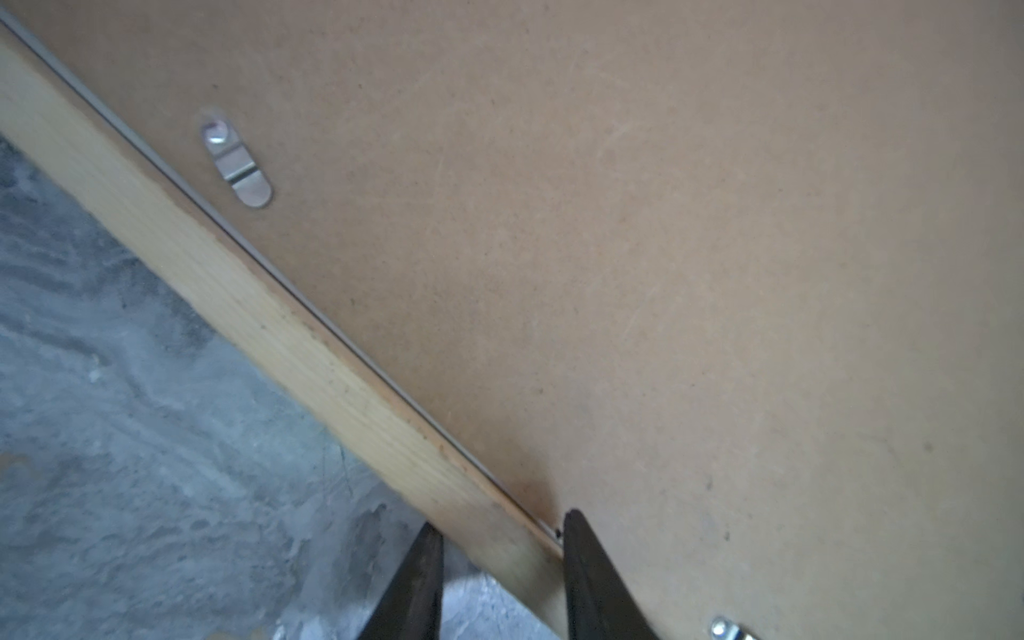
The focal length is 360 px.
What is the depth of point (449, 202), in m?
0.10
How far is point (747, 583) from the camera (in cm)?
11.4
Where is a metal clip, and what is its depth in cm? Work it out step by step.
Location: (236, 165)
Endpoints: (207, 119), (262, 206)
Span in pixels = √((262 − 207)² + (206 − 119)²) = 103 px
Actual span ≈ 2.6 cm
Distance from the camera = focal length × actual span ÷ span in pixels = 360 × 2.6 ÷ 103 = 9.1 cm
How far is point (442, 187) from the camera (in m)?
0.10
